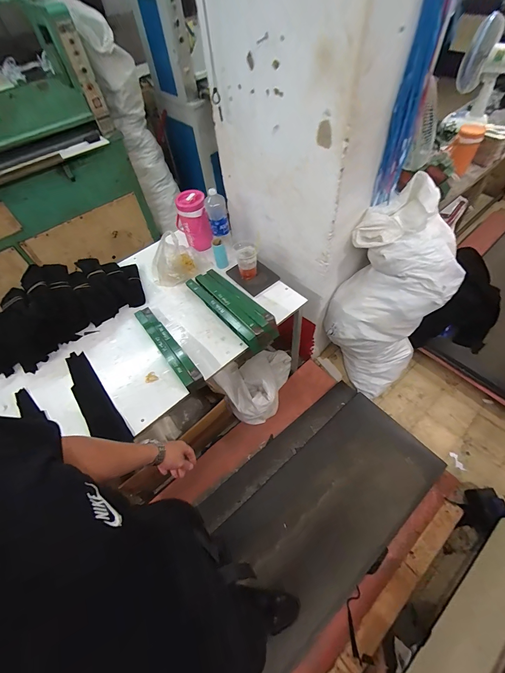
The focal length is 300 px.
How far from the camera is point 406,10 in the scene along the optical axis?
0.70 m

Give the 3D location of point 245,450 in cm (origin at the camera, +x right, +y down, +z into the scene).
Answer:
(-3.4, 57.8, 151.6)

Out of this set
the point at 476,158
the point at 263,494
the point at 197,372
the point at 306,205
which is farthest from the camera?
the point at 476,158

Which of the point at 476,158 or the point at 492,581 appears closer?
the point at 492,581

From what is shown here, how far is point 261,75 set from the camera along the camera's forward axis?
2.922 ft

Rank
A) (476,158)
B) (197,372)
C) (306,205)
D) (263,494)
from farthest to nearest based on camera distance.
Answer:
1. (476,158)
2. (263,494)
3. (306,205)
4. (197,372)

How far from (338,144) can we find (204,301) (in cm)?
72.3

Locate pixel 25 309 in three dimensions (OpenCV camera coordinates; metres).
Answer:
(-0.854, -0.100, 1.117)

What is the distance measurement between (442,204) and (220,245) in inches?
45.51

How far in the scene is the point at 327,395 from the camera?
1638mm

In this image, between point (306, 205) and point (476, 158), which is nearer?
point (306, 205)

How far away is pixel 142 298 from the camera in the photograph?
133.4 cm

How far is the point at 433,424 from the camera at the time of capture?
5.398ft

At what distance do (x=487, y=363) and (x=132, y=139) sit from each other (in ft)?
8.46

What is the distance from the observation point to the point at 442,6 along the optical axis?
746 mm

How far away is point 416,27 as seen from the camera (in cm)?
75.4

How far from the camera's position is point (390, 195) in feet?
4.00

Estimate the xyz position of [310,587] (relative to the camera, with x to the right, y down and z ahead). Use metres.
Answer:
(0.229, 0.982, 1.166)

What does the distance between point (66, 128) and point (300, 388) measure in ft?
6.15

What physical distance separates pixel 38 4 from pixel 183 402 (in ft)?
6.32

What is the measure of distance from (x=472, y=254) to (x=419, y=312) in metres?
0.79

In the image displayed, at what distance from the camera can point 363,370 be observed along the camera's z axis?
169.0 cm

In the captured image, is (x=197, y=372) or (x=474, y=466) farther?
(x=474, y=466)
